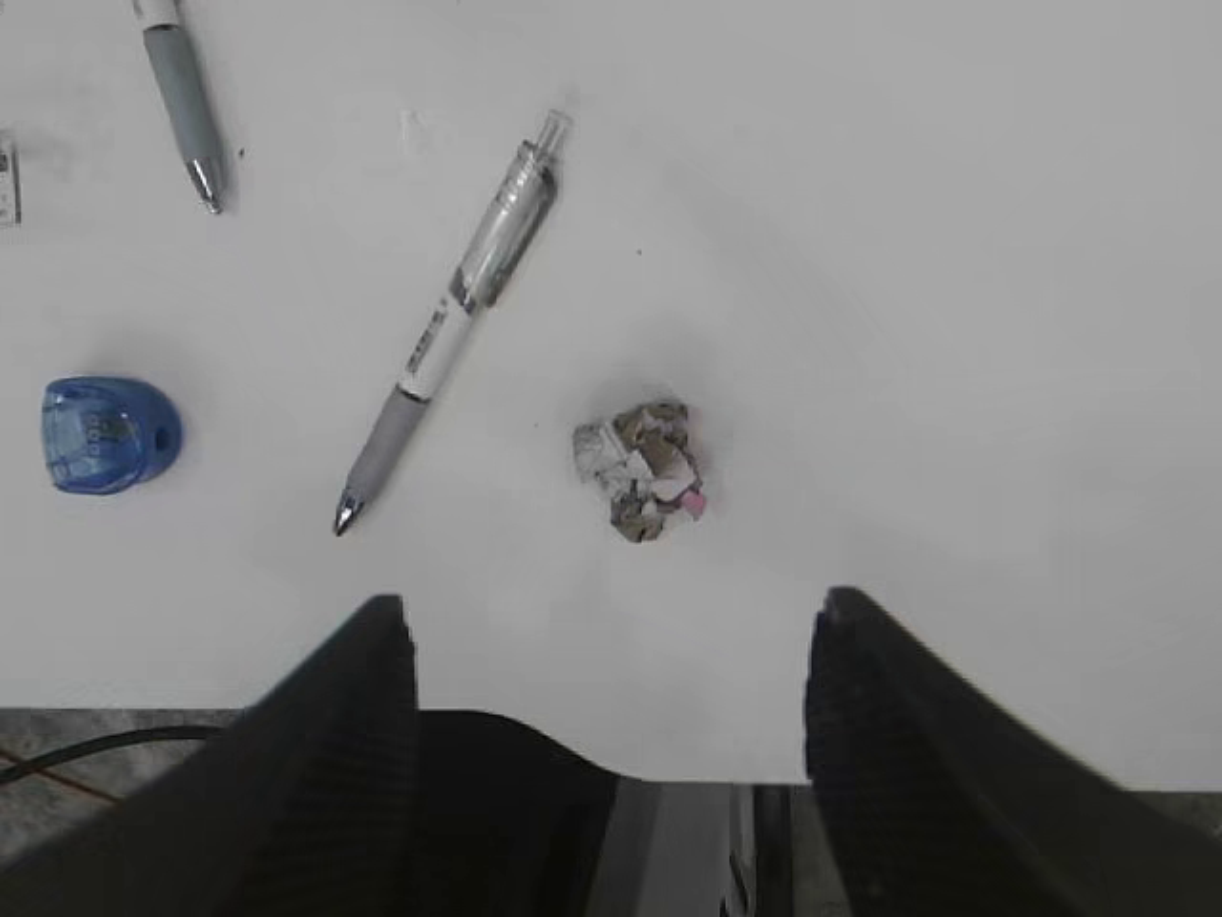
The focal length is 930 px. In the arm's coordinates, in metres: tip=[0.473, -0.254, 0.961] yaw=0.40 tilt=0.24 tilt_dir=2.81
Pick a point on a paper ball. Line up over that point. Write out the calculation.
Paper ball: at (644, 469)
Going straight down, the gripper lands at: (697, 358)
Gap right in the picture ≈ -0.012 m
Gap up in the picture ≈ -0.026 m
Picture right, in the arm's axes = (cos(yaw), sin(yaw)) = (cos(0.40), sin(0.40)) = (0.921, 0.389)
Picture up, in the arm's axes = (-sin(yaw), cos(yaw)) = (-0.389, 0.921)
Move = gap right · picture right + gap up · picture up = -0.012 · (0.921, 0.389) + (-0.026) · (-0.389, 0.921) = (-0.001, -0.029) m
Goal = tip + move = (0.473, -0.254) + (-0.001, -0.029) = (0.472, -0.283) m
Length of the move = √((-0.001)² + (-0.029)²) = 0.029 m
Already lined up (within 0.02 m)? 0.029 ≥ 0.02, so no
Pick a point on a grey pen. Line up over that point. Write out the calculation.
Grey pen: at (449, 325)
Going straight down, the gripper lands at: (697, 358)
Gap right in the picture ≈ -0.075 m
Gap up in the picture ≈ 0.010 m
Picture right, in the arm's axes = (cos(yaw), sin(yaw)) = (cos(0.40), sin(0.40)) = (0.921, 0.389)
Picture up, in the arm's axes = (-sin(yaw), cos(yaw)) = (-0.389, 0.921)
Move = gap right · picture right + gap up · picture up = -0.075 · (0.921, 0.389) + 0.010 · (-0.389, 0.921) = (-0.073, -0.020) m
Goal = tip + move = (0.473, -0.254) + (-0.073, -0.020) = (0.400, -0.274) m
Length of the move = √((-0.073)² + (-0.020)²) = 0.076 m
Already lined up (within 0.02 m)? 0.076 ≥ 0.02, so no
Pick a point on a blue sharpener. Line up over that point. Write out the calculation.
Blue sharpener: at (107, 432)
Going straight down, the gripper lands at: (697, 358)
Gap right in the picture ≈ -0.187 m
Gap up in the picture ≈ -0.025 m
Picture right, in the arm's axes = (cos(yaw), sin(yaw)) = (cos(0.40), sin(0.40)) = (0.921, 0.389)
Picture up, in the arm's axes = (-sin(yaw), cos(yaw)) = (-0.389, 0.921)
Move = gap right · picture right + gap up · picture up = -0.187 · (0.921, 0.389) + (-0.025) · (-0.389, 0.921) = (-0.163, -0.096) m
Goal = tip + move = (0.473, -0.254) + (-0.163, -0.096) = (0.310, -0.350) m
Length of the move = √((-0.163)² + (-0.096)²) = 0.189 m
Already lined up (within 0.02 m)? 0.189 ≥ 0.02, so no
